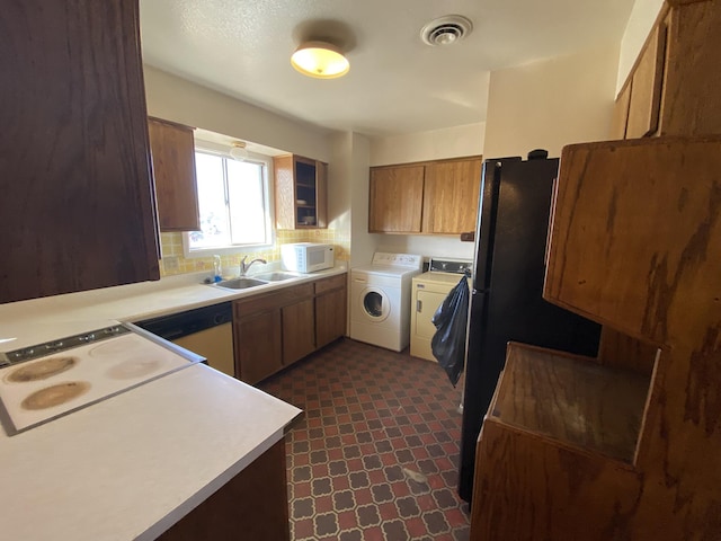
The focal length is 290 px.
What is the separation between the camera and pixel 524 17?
1.41 m

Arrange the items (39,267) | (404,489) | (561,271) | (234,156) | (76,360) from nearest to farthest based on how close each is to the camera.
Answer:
1. (39,267)
2. (561,271)
3. (76,360)
4. (404,489)
5. (234,156)

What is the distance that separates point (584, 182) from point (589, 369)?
0.85 metres

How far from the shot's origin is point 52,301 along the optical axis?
6.01 ft

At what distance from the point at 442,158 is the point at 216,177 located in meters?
2.32

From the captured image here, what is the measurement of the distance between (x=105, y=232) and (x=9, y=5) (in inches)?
13.0

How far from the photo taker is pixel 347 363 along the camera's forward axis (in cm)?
301

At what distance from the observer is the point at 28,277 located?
47cm

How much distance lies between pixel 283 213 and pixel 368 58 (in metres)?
1.84

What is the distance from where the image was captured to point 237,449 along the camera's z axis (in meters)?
0.70

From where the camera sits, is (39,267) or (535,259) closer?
(39,267)

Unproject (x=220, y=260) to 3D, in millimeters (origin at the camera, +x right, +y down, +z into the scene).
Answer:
(-1314, -90, 2730)

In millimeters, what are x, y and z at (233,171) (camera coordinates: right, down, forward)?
(-1278, -994, 2939)

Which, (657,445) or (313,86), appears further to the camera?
(313,86)

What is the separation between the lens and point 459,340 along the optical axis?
2.17 metres

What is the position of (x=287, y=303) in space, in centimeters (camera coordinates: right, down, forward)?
(-68, 31, 273)

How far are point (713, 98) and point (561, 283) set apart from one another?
59 cm

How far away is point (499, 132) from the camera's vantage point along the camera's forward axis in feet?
6.29

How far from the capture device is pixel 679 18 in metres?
0.76

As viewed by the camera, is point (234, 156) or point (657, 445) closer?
point (657, 445)

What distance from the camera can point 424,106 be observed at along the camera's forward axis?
2.53 meters

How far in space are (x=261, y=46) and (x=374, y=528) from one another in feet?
8.57

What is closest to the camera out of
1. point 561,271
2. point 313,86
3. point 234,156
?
point 561,271
